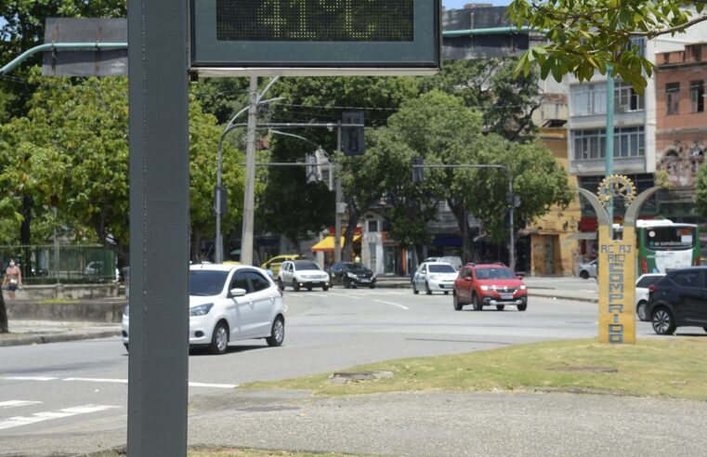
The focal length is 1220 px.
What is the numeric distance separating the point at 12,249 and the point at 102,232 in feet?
10.9

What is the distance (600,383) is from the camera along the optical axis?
14445 millimetres

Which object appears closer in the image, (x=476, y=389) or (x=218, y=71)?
(x=218, y=71)

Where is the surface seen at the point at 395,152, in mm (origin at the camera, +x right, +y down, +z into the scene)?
(2460, -4455, 71500)

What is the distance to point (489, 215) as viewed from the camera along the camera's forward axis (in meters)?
72.7

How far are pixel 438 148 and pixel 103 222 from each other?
31.9 metres

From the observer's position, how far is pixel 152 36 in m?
5.98

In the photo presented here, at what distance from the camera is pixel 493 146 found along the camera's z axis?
73.1m

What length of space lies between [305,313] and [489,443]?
33.6 metres

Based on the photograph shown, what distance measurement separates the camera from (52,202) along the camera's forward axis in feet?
150

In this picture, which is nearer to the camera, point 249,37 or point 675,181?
point 249,37

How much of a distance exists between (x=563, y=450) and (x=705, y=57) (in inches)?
2641

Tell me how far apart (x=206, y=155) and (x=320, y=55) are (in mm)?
44508

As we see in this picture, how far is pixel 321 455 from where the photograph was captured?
8.84 metres

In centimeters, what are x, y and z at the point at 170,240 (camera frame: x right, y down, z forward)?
(-91, 6, 601)

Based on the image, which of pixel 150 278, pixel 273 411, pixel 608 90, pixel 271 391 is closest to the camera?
pixel 150 278

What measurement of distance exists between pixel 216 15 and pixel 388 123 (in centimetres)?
6767

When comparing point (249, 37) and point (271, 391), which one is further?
point (271, 391)

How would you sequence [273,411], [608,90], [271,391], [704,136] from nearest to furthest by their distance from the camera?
[273,411] < [271,391] < [608,90] < [704,136]

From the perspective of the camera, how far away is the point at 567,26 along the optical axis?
9.36 m

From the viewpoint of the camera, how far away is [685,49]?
74.0 meters

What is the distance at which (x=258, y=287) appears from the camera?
78.6 feet

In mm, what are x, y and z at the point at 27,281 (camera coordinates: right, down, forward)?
(-11965, 1960, 44594)
